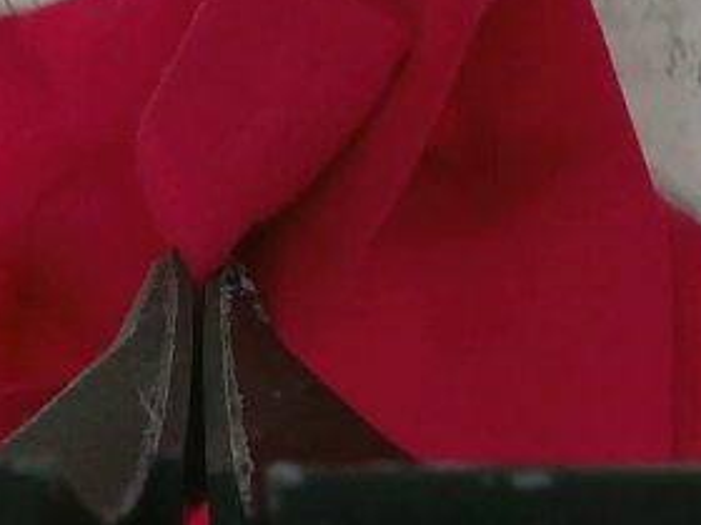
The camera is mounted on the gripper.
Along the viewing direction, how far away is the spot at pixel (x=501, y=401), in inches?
Roughly 8.8 inches.
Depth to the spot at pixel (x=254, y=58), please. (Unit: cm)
Roughly 16.0 centimeters.
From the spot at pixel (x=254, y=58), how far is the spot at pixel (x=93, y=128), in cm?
Roughly 8.8 centimeters.
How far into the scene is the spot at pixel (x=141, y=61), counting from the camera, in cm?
Roughly 22.5 centimeters.
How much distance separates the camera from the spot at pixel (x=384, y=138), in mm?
Roughly 176 millimeters.
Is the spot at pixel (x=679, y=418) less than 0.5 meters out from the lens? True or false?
True.
